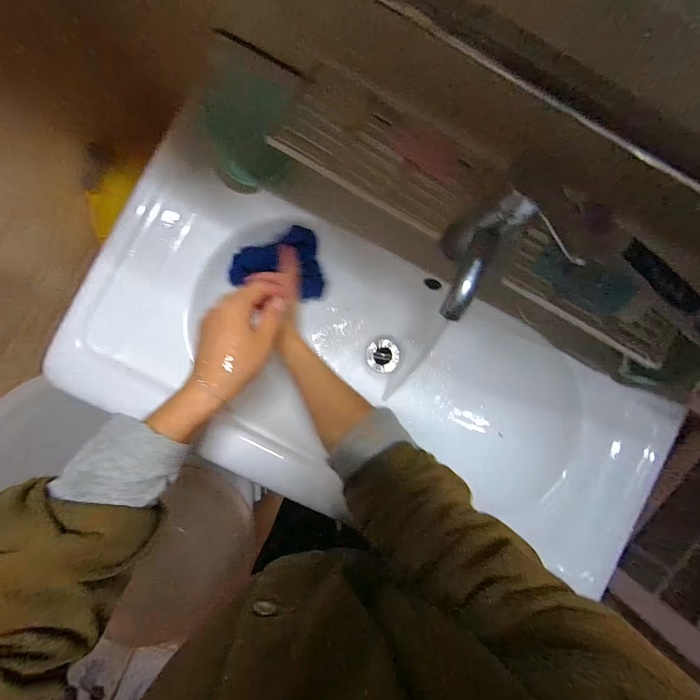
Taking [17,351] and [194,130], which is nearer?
[194,130]

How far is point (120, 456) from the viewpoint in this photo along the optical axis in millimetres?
228

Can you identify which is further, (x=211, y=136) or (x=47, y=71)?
(x=47, y=71)

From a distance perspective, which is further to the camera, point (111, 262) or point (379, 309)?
point (379, 309)

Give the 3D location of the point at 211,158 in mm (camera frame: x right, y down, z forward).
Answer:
(-171, -237, 387)

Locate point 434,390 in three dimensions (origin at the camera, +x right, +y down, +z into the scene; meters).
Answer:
(0.149, 0.071, 0.547)

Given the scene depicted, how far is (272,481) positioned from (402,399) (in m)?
0.255

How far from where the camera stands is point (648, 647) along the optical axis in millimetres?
161

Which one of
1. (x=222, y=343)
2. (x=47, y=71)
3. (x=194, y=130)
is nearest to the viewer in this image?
(x=222, y=343)

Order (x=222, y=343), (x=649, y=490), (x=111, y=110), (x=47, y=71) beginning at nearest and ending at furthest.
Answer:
(x=222, y=343) < (x=649, y=490) < (x=47, y=71) < (x=111, y=110)

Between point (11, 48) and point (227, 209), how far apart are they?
1.184 ft

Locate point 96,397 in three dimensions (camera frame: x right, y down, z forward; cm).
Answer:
(-30.6, 5.8, 38.0)

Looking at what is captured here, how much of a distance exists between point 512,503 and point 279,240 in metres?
0.532

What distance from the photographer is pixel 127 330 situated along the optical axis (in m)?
0.395

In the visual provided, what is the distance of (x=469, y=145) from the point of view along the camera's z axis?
1.087 ft

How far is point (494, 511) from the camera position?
49.9cm

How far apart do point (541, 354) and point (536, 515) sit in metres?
0.242

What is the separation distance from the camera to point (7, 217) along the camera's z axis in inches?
19.28

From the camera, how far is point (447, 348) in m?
0.526

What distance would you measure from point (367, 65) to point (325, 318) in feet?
1.062

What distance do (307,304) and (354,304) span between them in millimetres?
80

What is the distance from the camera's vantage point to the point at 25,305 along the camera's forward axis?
22.01 inches

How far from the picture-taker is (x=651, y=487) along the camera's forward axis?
0.411 metres
